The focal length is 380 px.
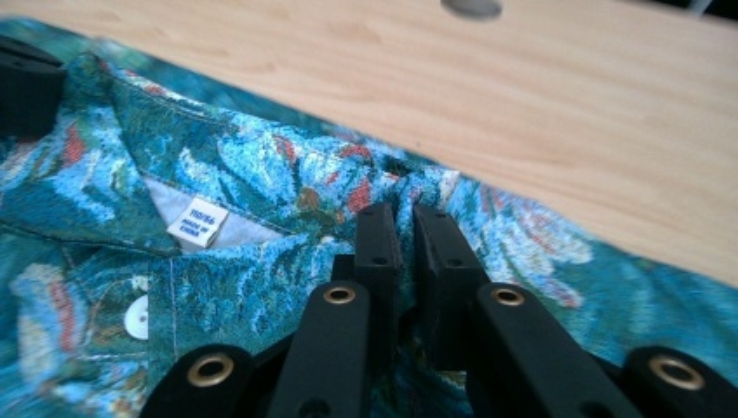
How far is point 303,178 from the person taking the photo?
102 mm

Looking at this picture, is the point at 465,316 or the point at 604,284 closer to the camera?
the point at 465,316

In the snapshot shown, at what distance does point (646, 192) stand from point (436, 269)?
0.561 feet

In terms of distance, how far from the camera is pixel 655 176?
0.643 feet

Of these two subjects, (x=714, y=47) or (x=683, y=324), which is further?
(x=714, y=47)

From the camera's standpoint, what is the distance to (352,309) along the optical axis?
64mm

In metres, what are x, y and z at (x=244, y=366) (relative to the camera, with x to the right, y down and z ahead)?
(-0.018, 0.023, 0.056)

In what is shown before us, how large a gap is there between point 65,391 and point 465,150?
0.582 feet

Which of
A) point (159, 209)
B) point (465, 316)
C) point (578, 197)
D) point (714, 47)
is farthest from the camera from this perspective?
point (714, 47)

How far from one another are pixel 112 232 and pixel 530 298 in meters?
0.099

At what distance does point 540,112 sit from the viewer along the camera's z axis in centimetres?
22.2

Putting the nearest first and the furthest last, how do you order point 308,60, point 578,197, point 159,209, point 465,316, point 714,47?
point 465,316 < point 159,209 < point 578,197 < point 308,60 < point 714,47

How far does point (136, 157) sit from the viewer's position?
0.115 metres

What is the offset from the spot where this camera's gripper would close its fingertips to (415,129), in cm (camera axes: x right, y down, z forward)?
(1.6, -4.9, 9.1)

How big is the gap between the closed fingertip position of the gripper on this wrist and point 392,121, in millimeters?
109

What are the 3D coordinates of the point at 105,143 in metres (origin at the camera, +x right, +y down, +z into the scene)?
(-0.080, -0.020, 0.114)

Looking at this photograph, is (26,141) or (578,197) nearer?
(26,141)

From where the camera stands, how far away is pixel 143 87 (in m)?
0.128

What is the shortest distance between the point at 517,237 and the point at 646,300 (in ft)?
0.132

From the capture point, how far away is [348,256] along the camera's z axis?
0.086 m

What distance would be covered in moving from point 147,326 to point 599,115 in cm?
24.7

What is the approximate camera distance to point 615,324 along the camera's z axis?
0.106 m

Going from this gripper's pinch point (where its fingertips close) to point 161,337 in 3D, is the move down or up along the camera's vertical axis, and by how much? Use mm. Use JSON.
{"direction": "down", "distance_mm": 22}

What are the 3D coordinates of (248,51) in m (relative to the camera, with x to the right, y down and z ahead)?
(-0.075, -0.098, 0.236)

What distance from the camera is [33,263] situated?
94 millimetres

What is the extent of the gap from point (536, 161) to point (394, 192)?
0.126 meters

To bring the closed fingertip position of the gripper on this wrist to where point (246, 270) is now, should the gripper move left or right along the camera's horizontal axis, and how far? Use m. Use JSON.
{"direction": "left", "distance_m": 0.038}
